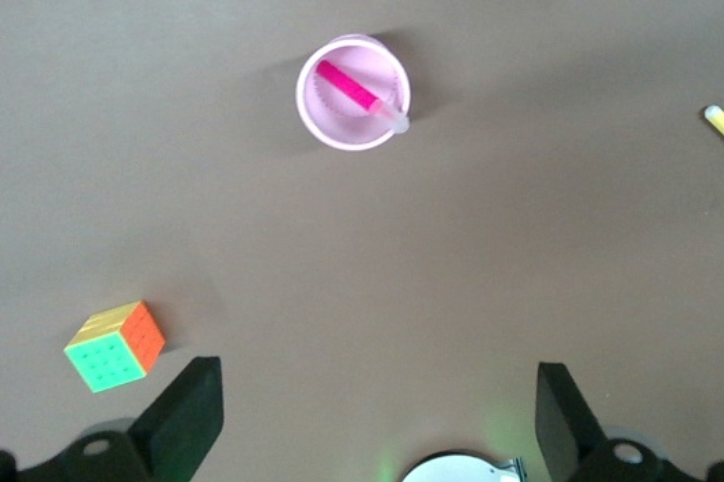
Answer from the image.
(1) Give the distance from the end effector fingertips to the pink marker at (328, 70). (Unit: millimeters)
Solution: 369 mm.
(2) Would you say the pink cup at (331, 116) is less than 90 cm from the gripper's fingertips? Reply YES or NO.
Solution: YES.
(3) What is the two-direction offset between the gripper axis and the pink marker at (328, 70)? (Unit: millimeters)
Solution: Left by 67 mm, up by 140 mm.
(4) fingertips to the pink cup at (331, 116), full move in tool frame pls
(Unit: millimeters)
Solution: Left by 68 mm, up by 99 mm, forward by 353 mm.
